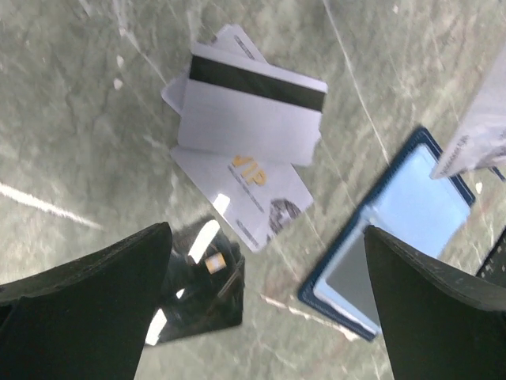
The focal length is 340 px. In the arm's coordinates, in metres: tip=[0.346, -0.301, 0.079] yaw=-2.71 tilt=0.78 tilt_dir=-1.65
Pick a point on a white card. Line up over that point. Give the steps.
White card: at (252, 102)
Going straight down, the gripper lands at: (225, 199)
Offset right in the picture ≈ 0.016 m
Offset up in the picture ≈ 0.056 m
Picture right, in the arm's axes = (cos(yaw), sin(yaw)) = (cos(-2.71), sin(-2.71)) = (-0.908, -0.418)
Picture up, in the arm's axes = (-sin(yaw), cos(yaw)) = (0.418, -0.908)
Move = offset right × picture right + offset up × picture up = 0.016 × (-0.908, -0.418) + 0.056 × (0.418, -0.908) = (0.009, -0.058) m
Target = tip + move = (0.346, -0.301) + (0.009, -0.058) = (0.355, -0.359) m
Distance to move = √(0.009² + (-0.058)²) = 0.059 m
Lined up before the move (within 0.02 m)? 0.059 ≥ 0.02, so no
